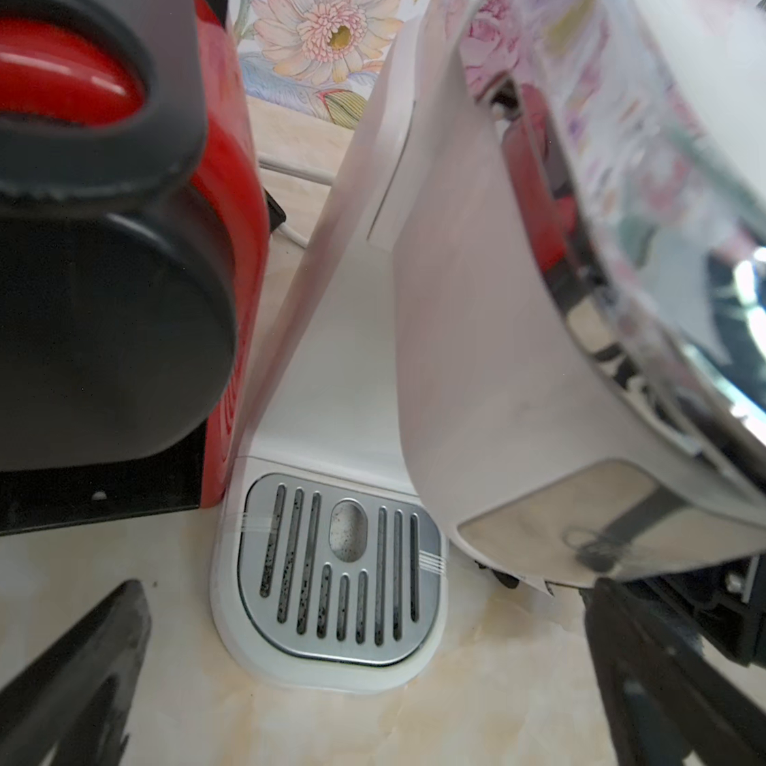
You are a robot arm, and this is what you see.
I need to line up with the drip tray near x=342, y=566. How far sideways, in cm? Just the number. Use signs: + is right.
-1.3
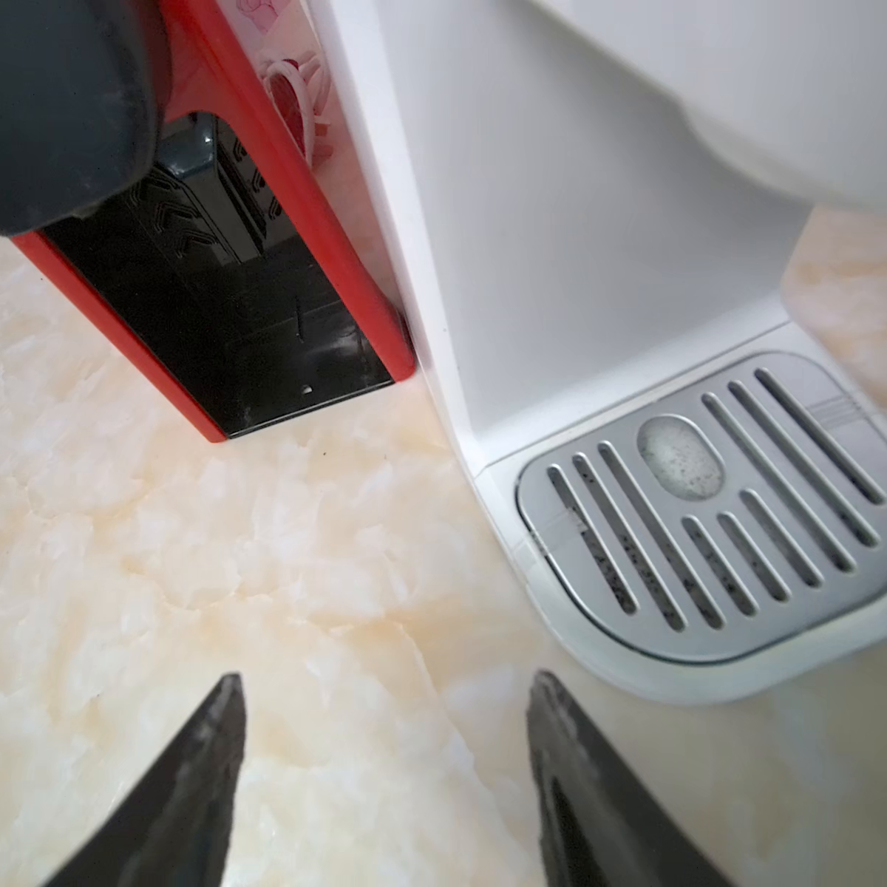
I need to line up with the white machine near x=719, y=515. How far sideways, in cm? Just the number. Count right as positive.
9.9
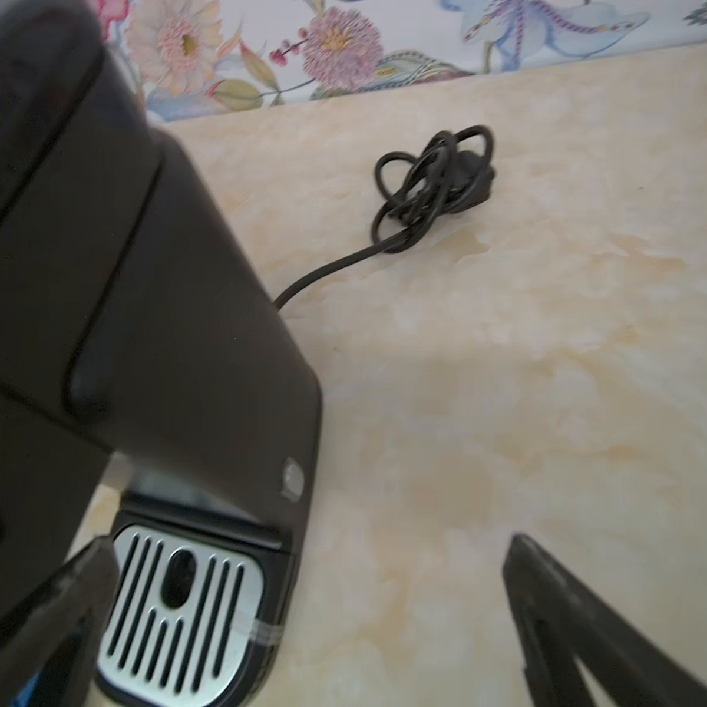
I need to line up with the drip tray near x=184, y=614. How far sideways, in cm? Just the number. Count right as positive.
-7.4
